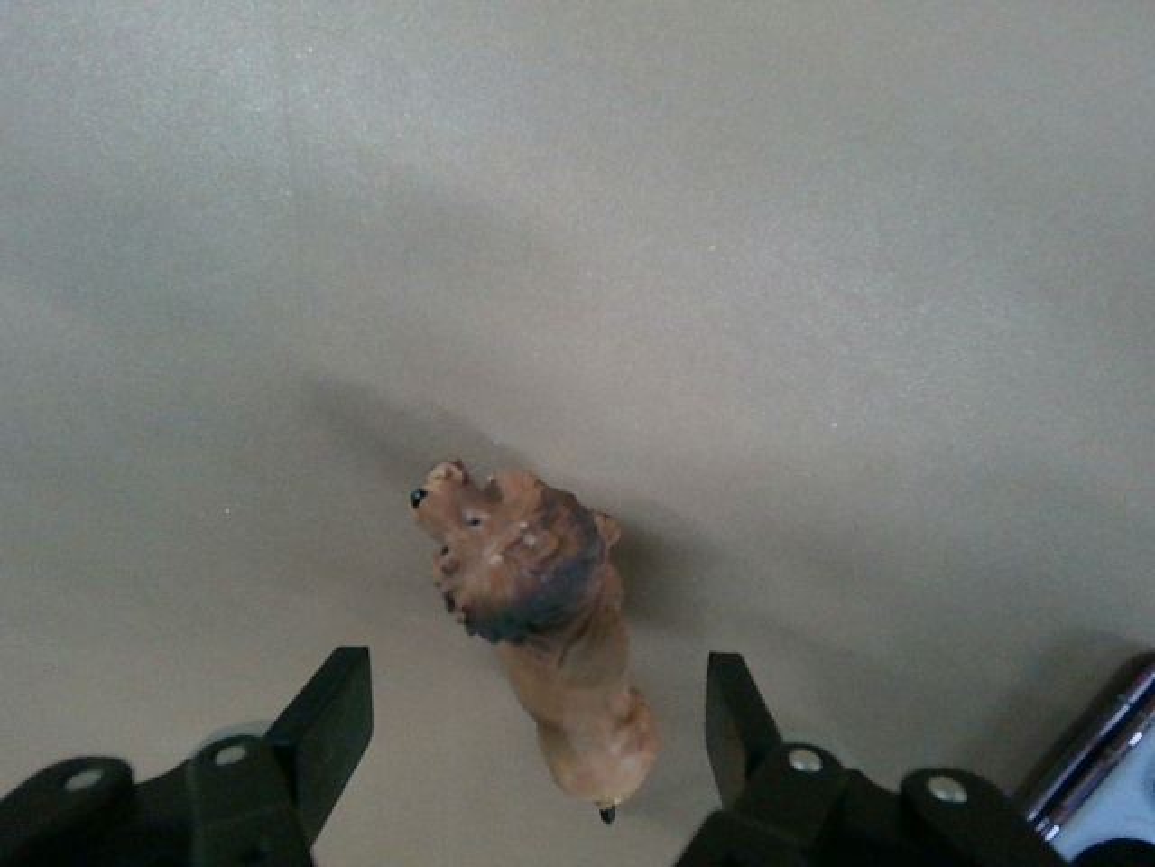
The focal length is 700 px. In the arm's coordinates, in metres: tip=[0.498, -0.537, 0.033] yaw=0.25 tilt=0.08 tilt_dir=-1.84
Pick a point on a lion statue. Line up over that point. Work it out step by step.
Lion statue: pixel (542, 616)
Spot straight below the gripper: (539, 705)
Error right in the image ≈ 0.005 m
Error up in the image ≈ 0.036 m
Image right, in the arm's axes = (cos(yaw), sin(yaw)) = (cos(0.25), sin(0.25)) = (0.969, 0.247)
Image up, in the arm's axes = (-sin(yaw), cos(yaw)) = (-0.247, 0.969)
Move = error right · image right + error up · image up = 0.005 · (0.969, 0.247) + 0.036 · (-0.247, 0.969) = (-0.004, 0.036) m
Target = tip + move = (0.498, -0.537) + (-0.004, 0.036) = (0.494, -0.501) m
Distance to move = √((-0.004)² + 0.036²) = 0.036 m
Lined up before moving (within 0.02 m)? 0.036 ≥ 0.02, so no
